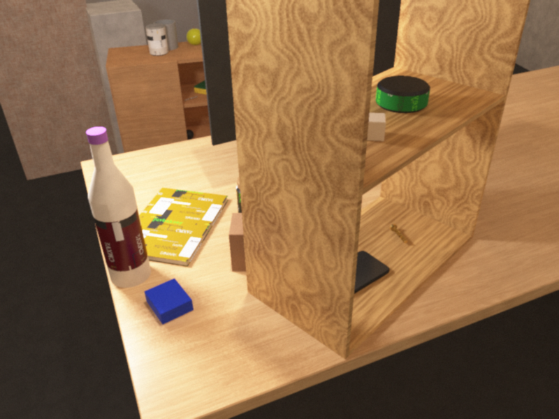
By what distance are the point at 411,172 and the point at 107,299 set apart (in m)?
1.62

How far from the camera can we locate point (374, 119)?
2.399 ft

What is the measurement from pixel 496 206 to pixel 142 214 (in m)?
0.79

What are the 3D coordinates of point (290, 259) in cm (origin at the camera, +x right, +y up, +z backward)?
(1.7, -7.7, -79.3)

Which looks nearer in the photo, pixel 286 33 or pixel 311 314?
pixel 286 33

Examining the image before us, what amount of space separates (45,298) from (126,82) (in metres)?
1.02

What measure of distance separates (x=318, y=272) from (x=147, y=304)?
0.34m

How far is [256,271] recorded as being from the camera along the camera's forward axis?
0.88m

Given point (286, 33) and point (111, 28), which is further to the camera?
point (111, 28)

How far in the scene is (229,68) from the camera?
1.04 m

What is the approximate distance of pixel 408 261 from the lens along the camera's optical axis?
0.98 meters

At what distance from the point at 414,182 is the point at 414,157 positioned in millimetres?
393

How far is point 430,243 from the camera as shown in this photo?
102.7 centimetres

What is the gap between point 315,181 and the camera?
67.6 cm

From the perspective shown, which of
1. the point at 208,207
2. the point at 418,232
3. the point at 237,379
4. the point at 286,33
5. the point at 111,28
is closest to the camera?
the point at 286,33

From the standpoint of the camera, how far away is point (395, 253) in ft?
3.29

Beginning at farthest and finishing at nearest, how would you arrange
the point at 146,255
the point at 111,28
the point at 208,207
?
the point at 111,28 → the point at 208,207 → the point at 146,255

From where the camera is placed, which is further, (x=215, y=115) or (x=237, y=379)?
(x=215, y=115)

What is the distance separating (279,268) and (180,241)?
0.974 ft

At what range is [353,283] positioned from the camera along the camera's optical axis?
72.0cm

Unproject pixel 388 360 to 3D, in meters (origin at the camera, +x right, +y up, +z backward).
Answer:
(0.411, -0.572, -1.935)

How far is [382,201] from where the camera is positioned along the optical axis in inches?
45.52

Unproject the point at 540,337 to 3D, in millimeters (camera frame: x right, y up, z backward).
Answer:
(1027, -505, -2013)
